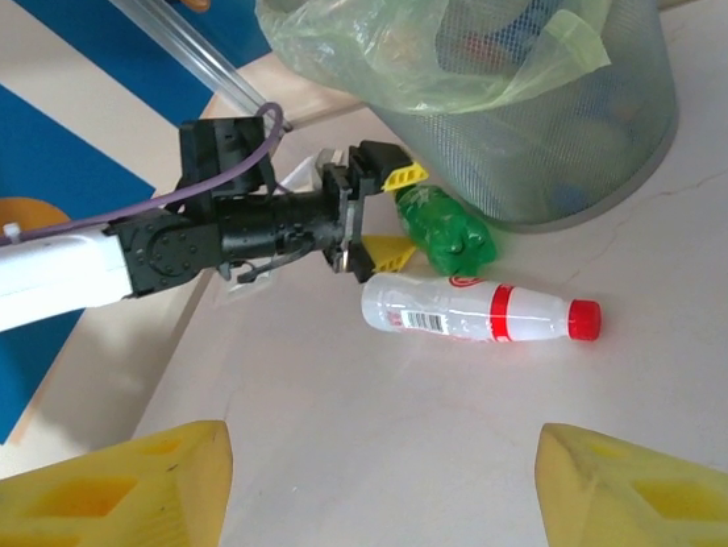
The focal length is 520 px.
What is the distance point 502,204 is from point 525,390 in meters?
0.152

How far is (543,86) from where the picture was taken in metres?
0.308

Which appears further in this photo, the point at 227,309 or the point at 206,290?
the point at 206,290

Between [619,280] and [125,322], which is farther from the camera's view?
[125,322]

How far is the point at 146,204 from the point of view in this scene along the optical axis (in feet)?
1.369

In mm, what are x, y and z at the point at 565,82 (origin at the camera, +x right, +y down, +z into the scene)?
(123, -117, 309)

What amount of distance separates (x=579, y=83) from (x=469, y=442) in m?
0.276

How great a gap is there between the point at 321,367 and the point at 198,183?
25.0cm

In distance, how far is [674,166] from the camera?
16.32 inches

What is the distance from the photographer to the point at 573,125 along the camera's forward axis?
351 mm

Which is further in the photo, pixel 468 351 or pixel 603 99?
pixel 468 351

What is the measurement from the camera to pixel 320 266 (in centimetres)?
66.5

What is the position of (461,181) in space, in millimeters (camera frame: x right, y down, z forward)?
(79, -75, 416)

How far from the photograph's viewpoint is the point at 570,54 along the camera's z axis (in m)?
0.298

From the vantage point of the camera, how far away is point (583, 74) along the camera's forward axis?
0.317 meters

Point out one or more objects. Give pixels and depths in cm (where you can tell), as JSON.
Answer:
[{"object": "green bottle", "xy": [452, 230], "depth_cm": 46.8}, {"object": "clear bottle", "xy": [471, 315]}, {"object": "bin", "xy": [577, 144], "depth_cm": 36.3}]

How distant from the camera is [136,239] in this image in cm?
38.1

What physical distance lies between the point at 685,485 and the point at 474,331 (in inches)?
13.81
